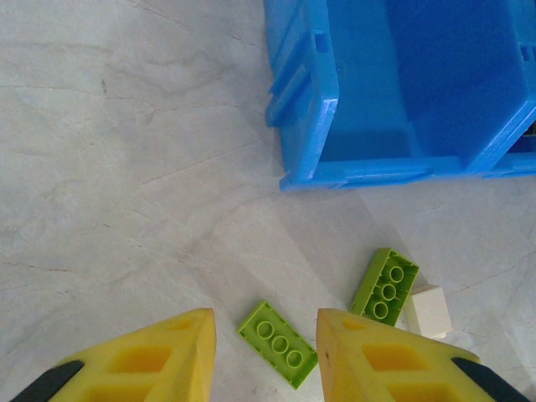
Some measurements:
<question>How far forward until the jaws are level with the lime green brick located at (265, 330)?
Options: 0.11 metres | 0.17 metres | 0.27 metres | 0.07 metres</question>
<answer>0.11 metres</answer>
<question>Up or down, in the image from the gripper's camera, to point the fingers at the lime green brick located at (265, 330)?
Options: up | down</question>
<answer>down</answer>
